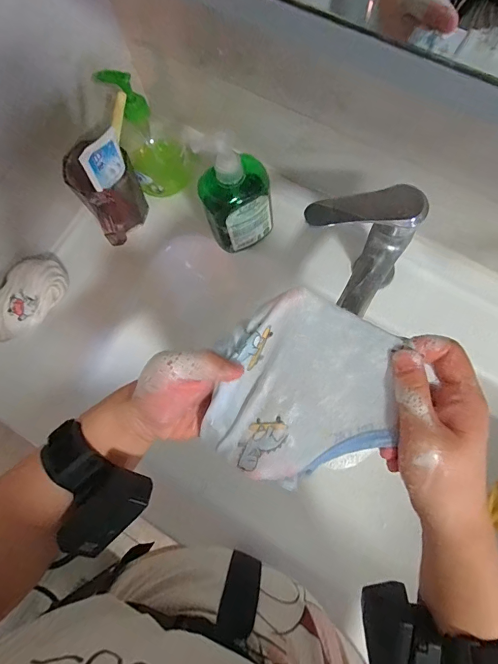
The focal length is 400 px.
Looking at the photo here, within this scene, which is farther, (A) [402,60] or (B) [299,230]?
(B) [299,230]

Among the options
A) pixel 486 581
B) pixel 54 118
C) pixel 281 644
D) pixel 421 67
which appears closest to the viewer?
pixel 486 581

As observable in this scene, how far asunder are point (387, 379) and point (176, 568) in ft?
0.90

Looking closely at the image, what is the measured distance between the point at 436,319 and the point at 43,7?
0.56 meters

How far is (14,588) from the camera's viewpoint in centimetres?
30.7

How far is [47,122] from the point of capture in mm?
479

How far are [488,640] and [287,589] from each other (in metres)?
0.19

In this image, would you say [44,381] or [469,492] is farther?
[44,381]

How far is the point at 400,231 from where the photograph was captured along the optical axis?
1.321 feet

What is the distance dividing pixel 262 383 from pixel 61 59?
1.412 feet

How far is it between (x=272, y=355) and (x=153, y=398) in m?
0.09

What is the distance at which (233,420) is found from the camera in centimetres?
29.3

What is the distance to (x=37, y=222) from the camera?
20.97 inches

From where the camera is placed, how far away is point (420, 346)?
26.4cm

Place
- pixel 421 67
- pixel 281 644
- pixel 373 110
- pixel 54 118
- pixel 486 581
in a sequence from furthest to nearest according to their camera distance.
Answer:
pixel 54 118 > pixel 373 110 > pixel 421 67 > pixel 281 644 > pixel 486 581

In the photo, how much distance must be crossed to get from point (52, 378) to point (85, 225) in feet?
0.73

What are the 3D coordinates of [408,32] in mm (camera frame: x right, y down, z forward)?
(147, -273, 367)

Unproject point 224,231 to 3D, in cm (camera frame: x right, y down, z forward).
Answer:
(-3.0, -12.3, 49.6)

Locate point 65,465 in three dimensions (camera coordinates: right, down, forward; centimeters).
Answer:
(-13.4, 9.8, 29.6)

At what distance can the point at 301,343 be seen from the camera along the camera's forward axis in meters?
0.28

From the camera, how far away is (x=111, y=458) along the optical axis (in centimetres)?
30.9

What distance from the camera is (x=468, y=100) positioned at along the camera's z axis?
361 mm

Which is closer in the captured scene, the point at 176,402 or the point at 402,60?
the point at 176,402
